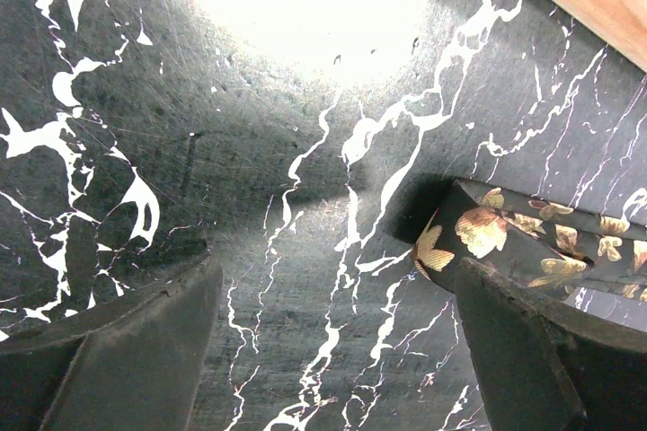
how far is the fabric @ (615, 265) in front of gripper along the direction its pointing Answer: 5.5 cm along the approach axis.
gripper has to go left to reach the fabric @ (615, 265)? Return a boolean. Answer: False
